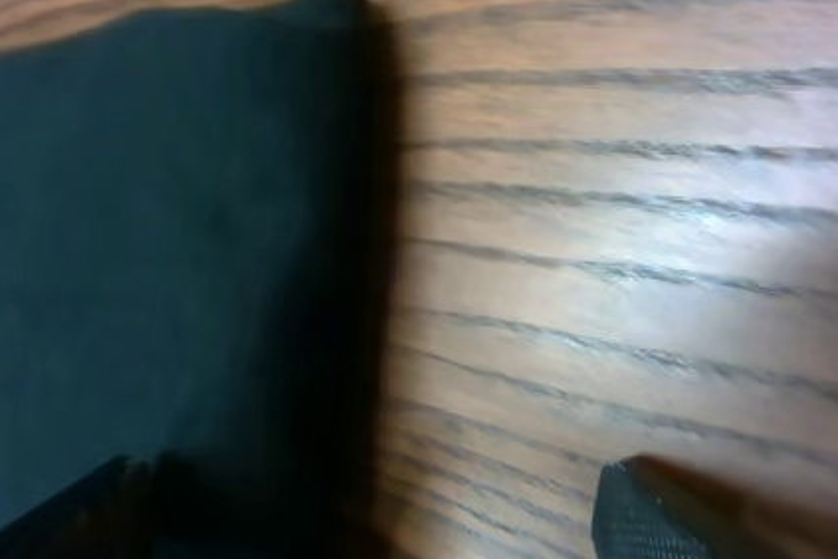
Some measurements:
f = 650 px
What vertical jog, in the end effector's frame, puts the fingertips in line with the dark fabric at column 54, row 230 in centimeters?
Answer:
1.6 up
Distance the end effector must still advance to come level with the dark fabric at column 54, row 230 in centimeters?
Answer:
6.3
L/R offset to the dark fabric at column 54, row 230 from the tips in centimeters?
Answer:
7.3 left
